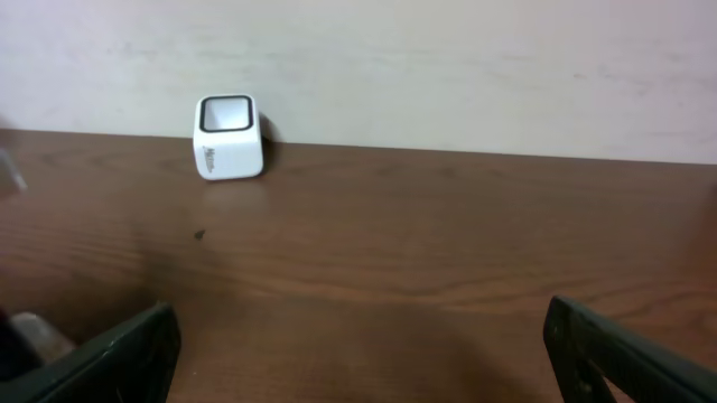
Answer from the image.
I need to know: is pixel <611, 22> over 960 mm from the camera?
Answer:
Nope.
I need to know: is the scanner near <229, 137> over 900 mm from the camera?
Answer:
Nope.
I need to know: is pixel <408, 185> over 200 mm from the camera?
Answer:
Yep.
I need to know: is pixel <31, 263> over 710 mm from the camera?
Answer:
Nope.
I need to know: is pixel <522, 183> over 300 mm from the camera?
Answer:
Yep.
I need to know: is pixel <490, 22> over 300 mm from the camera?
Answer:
Yep.
